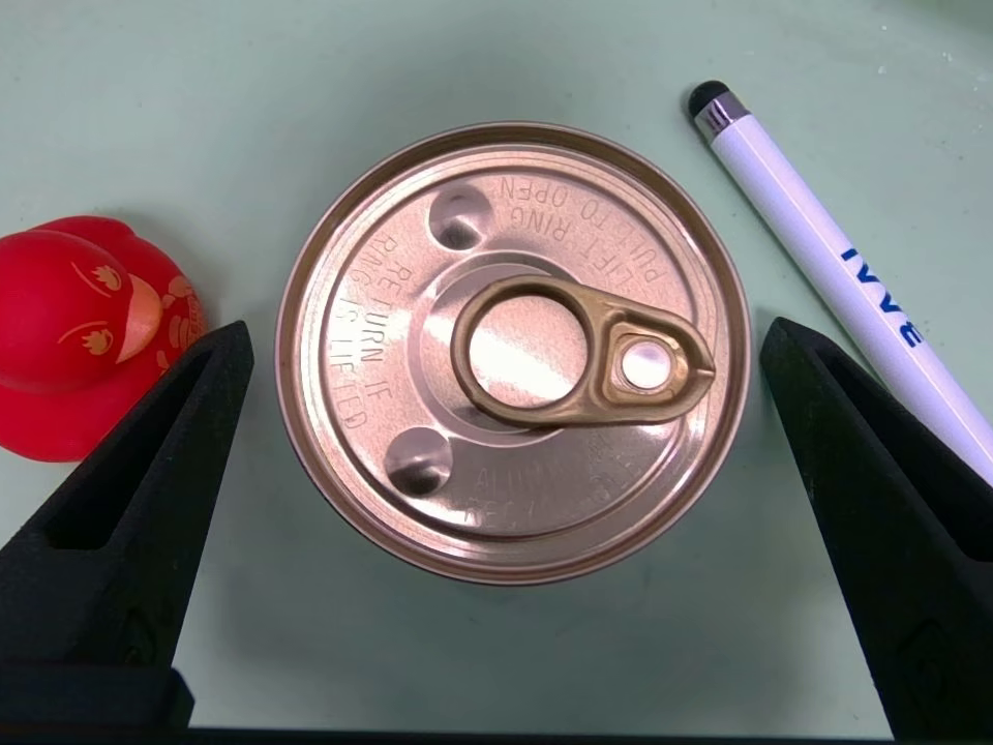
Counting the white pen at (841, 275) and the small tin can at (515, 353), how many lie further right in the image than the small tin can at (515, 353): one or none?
One.
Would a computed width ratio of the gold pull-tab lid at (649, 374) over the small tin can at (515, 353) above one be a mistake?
Yes.
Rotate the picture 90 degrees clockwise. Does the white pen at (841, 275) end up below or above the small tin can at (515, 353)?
Below.
